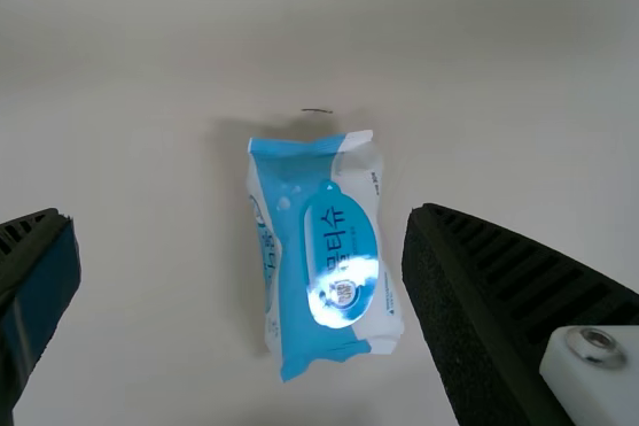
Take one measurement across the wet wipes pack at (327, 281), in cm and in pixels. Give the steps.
Real size ≈ 13.4 cm
Opposite edges: (312, 142), (337, 360)
Size in pixels = √((337 - 312)² + (360 - 142)²) = 219 px
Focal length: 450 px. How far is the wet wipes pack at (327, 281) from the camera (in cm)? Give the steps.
Distance from the camera = focal length × real size / size in pixels = 450 × 13.4 / 219 = 27.5 cm
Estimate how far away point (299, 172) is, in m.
0.257
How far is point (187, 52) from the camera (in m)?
0.296
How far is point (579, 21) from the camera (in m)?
0.389
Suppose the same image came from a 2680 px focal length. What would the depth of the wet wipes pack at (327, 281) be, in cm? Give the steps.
Distance from the camera = focal length × real size / size in pixels = 2680 × 13.4 / 219 = 164.0 cm
